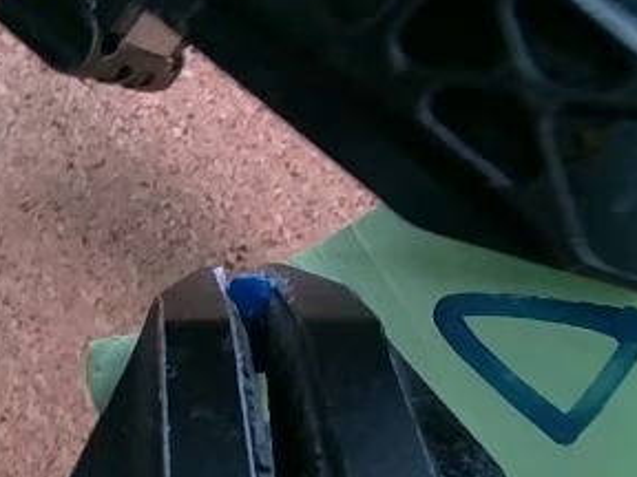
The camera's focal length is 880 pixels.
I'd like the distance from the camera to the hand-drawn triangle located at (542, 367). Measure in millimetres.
Approximately 107 millimetres.
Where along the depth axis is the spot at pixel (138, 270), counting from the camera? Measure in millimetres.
Approximately 173 millimetres.
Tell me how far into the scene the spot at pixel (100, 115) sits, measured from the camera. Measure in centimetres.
Approximately 19.0 centimetres.
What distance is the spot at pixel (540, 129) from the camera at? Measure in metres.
Approximately 0.077 metres.
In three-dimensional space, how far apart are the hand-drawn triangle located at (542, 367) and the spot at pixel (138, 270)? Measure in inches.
Approximately 3.6 inches.
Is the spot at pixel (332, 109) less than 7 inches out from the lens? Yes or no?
Yes.
